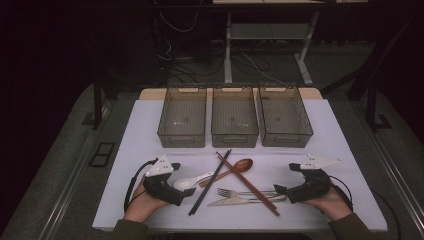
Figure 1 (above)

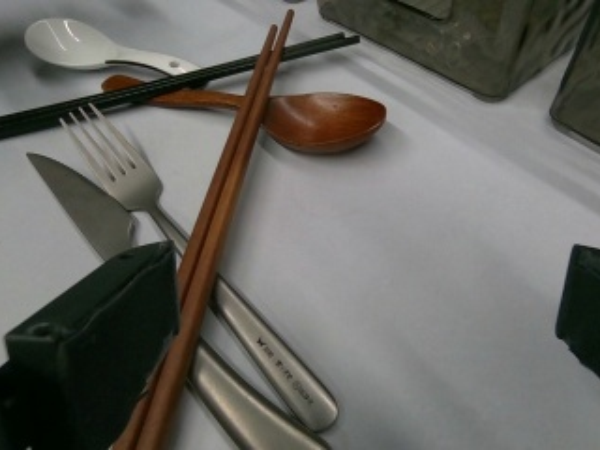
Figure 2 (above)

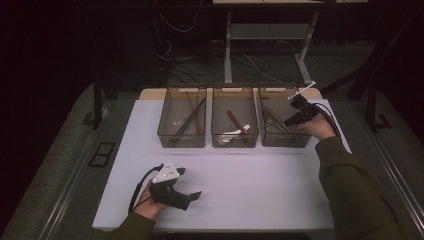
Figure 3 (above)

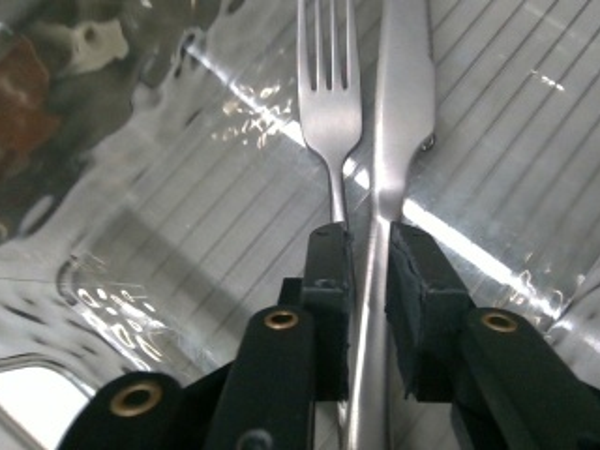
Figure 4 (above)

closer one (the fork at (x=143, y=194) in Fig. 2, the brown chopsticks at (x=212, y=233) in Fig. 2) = The brown chopsticks.
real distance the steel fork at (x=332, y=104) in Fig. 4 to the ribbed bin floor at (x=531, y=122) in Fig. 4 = 0.08 m.
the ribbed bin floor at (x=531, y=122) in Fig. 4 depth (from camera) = 0.15 m.
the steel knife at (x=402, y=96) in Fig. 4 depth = 0.15 m.
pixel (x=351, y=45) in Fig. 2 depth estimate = 0.25 m.
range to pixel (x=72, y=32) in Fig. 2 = 0.29 m.
